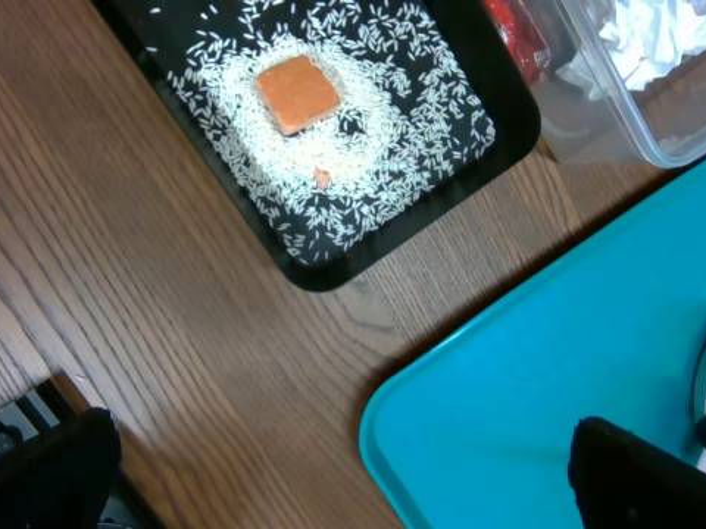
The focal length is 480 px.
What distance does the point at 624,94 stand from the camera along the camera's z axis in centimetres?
24.0

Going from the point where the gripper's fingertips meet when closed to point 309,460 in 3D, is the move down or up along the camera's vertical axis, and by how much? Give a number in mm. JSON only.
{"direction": "down", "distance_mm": 104}

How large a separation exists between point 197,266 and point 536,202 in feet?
0.787

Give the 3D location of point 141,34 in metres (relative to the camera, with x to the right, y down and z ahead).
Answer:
(-0.127, -0.138, 0.283)

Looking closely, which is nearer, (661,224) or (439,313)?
(439,313)

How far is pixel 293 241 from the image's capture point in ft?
1.028

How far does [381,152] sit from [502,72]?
8.9cm

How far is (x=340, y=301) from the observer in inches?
12.84

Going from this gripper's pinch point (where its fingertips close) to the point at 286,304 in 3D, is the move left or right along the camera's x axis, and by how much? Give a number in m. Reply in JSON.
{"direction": "left", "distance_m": 0.042}

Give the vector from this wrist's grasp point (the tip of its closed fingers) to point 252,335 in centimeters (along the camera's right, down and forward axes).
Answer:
(-6.5, 1.3, 22.2)

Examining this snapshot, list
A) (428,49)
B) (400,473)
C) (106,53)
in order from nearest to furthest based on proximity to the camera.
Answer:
(106,53) < (428,49) < (400,473)

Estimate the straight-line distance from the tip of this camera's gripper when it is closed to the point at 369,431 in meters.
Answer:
0.254

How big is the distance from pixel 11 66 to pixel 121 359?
186 mm

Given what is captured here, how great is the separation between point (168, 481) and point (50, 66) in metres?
0.271

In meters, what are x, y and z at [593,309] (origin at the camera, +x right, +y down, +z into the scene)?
(0.182, 0.034, 0.363)

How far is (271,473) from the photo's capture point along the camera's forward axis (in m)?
0.329

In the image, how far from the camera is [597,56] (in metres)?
0.239

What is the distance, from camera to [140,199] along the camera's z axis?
0.295 meters

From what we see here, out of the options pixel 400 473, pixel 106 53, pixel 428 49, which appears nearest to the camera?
pixel 106 53

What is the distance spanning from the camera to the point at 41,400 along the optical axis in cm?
28.2

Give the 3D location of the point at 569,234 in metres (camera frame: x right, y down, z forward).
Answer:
(0.160, -0.022, 0.354)

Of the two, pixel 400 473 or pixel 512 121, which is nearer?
pixel 512 121

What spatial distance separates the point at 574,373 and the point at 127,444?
0.324 m

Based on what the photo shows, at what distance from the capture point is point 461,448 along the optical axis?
35.4cm

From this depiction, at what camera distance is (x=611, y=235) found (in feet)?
1.163

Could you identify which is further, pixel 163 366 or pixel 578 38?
pixel 163 366
